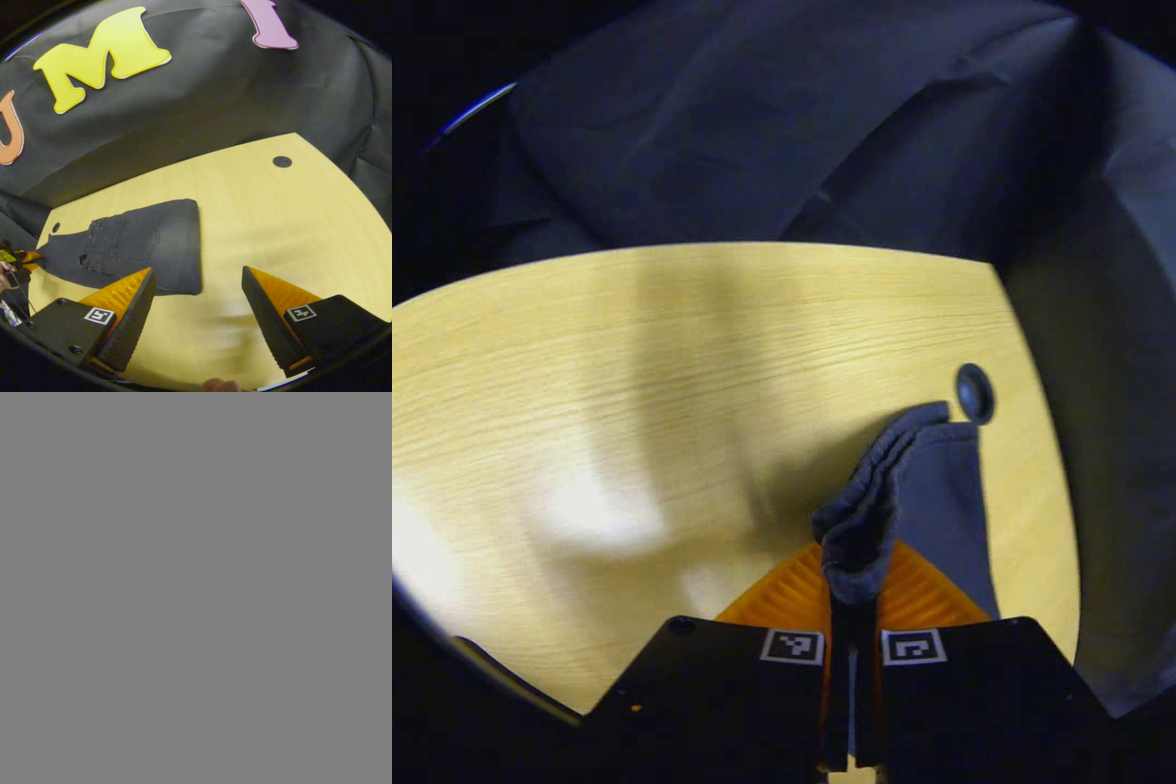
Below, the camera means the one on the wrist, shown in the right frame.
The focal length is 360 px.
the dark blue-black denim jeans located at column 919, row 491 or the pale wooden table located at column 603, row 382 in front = The pale wooden table.
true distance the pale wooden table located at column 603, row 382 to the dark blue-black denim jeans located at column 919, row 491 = 18.5 cm.
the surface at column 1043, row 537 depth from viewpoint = 25.4 cm.
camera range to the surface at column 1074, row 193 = 19.3 cm.
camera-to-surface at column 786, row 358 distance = 19.3 cm.
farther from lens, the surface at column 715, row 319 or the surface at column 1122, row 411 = The surface at column 1122, row 411.
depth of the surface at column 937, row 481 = 19.7 cm.
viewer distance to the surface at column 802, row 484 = 17.3 cm.
